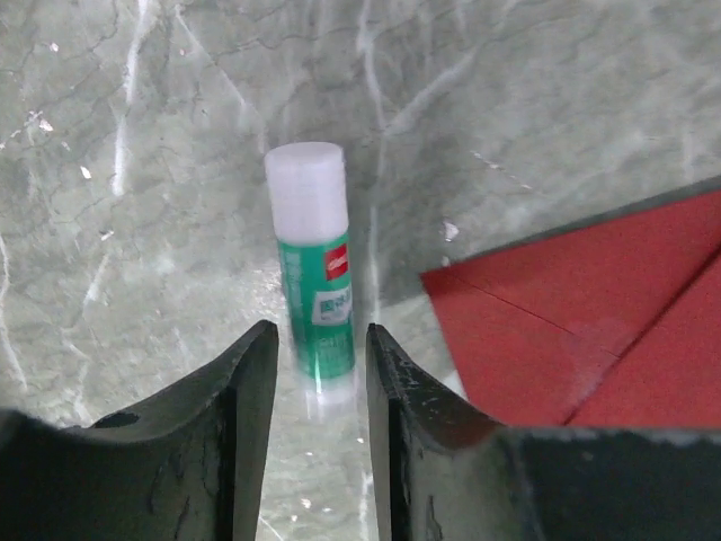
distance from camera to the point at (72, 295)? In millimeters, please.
166
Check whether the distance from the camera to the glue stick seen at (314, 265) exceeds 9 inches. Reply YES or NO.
NO
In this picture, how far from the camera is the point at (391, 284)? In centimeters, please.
15.7
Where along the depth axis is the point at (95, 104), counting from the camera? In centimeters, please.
13.3
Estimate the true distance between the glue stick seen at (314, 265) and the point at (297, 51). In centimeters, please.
5.5
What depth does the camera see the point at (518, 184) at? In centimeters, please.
13.9
